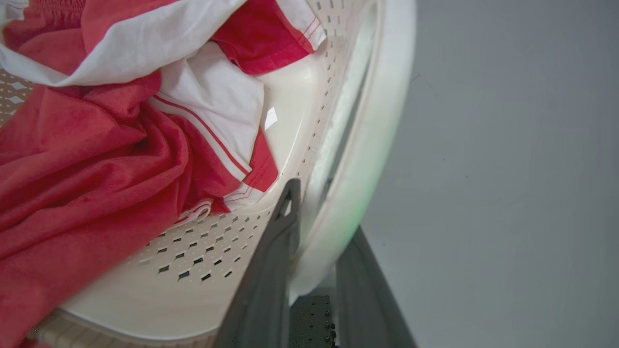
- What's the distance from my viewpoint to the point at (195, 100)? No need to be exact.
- 21 centimetres.
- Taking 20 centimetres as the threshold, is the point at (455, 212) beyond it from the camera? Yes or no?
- Yes.
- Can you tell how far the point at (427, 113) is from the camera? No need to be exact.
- 36 centimetres.
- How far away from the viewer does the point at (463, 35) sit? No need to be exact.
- 38 centimetres.
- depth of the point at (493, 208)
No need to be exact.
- 36 centimetres.
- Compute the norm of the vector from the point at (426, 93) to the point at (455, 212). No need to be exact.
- 19 centimetres.
